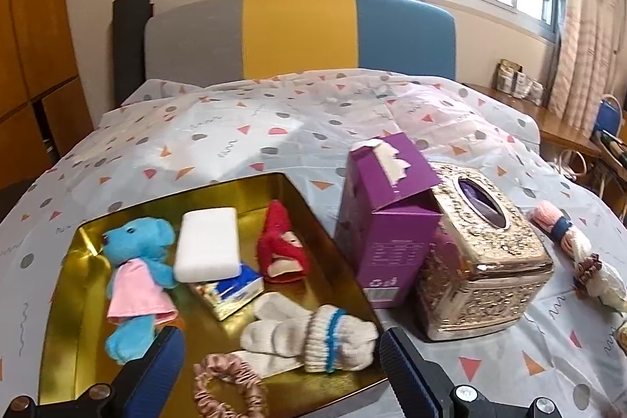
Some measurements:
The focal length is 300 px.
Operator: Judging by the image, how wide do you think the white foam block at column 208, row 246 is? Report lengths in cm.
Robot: About 5.9 cm, judging by the image.
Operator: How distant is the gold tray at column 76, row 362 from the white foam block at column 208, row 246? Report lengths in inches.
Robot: Straight line: 7.2 in.
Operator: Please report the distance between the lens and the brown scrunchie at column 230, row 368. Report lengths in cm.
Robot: Around 21.3 cm.
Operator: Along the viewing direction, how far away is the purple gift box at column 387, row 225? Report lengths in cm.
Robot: It's 21.0 cm away.
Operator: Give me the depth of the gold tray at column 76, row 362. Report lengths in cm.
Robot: Its depth is about 23.6 cm.
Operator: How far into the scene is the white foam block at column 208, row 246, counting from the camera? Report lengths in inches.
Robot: It's roughly 10.7 in from the lens.
